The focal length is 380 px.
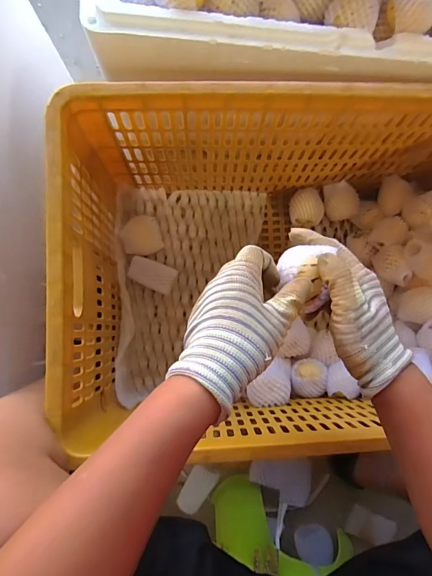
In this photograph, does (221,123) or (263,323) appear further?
(221,123)

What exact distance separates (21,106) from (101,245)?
205mm

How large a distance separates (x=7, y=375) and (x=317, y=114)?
0.523 metres

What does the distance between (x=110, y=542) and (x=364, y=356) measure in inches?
8.91

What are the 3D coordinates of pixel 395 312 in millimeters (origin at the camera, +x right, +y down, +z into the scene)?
(312, 43, 646)

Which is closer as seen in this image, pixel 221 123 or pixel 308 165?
pixel 221 123

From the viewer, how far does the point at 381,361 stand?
312 mm

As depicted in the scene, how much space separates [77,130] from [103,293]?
22.3cm

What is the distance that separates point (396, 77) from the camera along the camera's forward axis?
18.83 inches

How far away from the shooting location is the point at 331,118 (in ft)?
1.628

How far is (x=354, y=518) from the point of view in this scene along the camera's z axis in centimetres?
68.1

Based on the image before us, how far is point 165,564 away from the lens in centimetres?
34.1

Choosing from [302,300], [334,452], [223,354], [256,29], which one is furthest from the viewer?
[256,29]

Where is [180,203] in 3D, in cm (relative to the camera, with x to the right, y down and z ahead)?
(-6.3, -15.8, 73.1)

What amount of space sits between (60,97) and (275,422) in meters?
0.454

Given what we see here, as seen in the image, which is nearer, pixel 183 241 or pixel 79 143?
pixel 79 143

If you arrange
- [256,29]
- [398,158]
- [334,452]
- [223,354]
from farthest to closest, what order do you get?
[398,158] > [256,29] > [334,452] > [223,354]

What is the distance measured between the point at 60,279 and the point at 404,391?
13.89 inches

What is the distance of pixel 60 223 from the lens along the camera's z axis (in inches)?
16.80

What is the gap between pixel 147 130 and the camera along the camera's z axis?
0.515m

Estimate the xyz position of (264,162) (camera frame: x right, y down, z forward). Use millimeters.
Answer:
(79, -196, 607)

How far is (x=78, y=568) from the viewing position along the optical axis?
22.2 cm

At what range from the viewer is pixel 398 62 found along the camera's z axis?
0.462m
